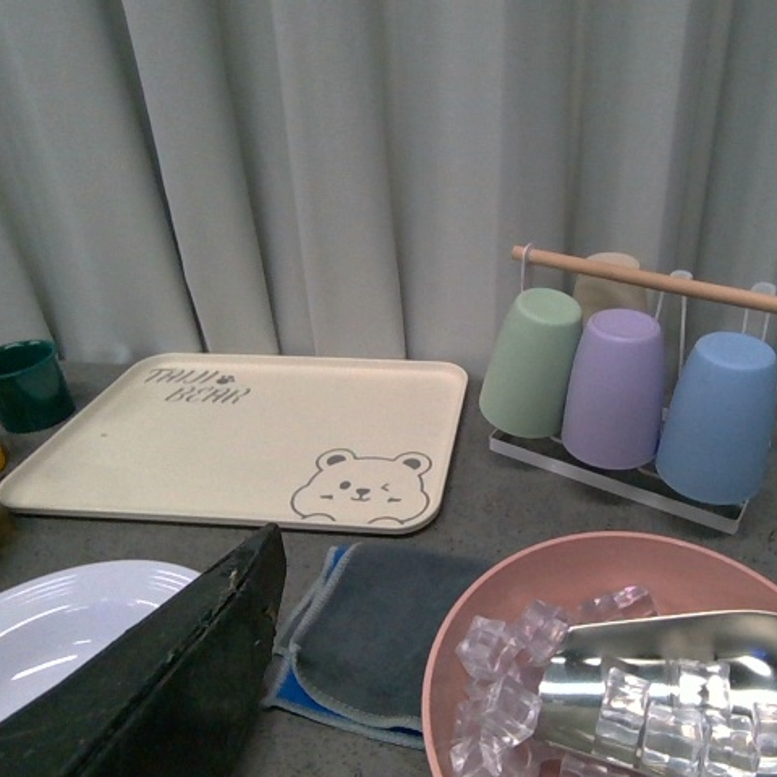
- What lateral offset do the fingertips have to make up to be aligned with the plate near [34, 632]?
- left 29.4 cm
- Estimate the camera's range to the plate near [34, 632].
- 40.6 cm
